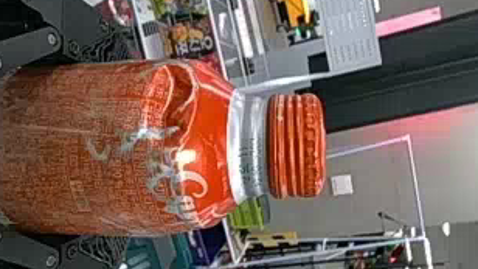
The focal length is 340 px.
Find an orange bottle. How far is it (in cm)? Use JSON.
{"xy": [128, 148], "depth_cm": 11.7}
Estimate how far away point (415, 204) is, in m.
2.046
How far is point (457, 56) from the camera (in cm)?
117.8
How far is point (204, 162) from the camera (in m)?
0.121
